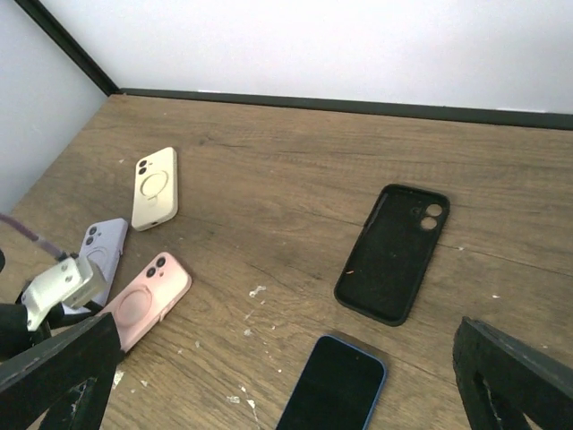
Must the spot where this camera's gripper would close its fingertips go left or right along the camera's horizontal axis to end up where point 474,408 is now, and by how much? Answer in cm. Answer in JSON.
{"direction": "right", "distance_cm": 4.4}

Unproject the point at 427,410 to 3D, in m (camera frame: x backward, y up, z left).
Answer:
(-0.288, -0.163, -0.119)

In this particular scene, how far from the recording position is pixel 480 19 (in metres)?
0.355

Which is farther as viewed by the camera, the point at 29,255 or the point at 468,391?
the point at 29,255

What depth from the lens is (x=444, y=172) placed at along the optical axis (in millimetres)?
399

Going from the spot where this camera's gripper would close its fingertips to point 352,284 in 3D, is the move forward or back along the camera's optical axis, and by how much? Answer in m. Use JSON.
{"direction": "forward", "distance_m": 0.269}

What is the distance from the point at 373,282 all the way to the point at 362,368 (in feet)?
0.277

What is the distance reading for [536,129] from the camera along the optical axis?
386 mm

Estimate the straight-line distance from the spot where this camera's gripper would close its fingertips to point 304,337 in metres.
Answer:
0.279

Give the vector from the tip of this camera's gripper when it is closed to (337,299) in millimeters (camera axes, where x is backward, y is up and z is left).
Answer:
(-264, -53, -53)

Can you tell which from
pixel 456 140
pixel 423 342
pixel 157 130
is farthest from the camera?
pixel 157 130

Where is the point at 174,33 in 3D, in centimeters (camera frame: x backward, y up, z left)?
(-59.4, 31.1, 19.0)

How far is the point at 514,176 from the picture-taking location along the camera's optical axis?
0.366 metres

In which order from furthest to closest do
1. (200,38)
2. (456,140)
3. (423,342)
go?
(200,38) > (456,140) > (423,342)

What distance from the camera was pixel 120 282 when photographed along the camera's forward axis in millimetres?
493

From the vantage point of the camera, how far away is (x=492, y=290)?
317 millimetres

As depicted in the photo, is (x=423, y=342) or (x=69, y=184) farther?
(x=69, y=184)

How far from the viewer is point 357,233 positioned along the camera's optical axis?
0.399 meters

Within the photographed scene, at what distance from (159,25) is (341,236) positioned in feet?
1.596

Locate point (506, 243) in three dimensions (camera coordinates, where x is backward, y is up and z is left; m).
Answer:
(-0.334, -0.027, -0.214)

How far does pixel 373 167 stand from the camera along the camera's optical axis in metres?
0.438

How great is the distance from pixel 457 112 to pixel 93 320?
0.483 meters

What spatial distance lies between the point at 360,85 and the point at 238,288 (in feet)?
1.094

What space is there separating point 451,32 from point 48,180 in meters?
0.766

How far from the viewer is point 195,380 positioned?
376mm

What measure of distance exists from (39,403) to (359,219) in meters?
0.368

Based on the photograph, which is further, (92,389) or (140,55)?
(140,55)
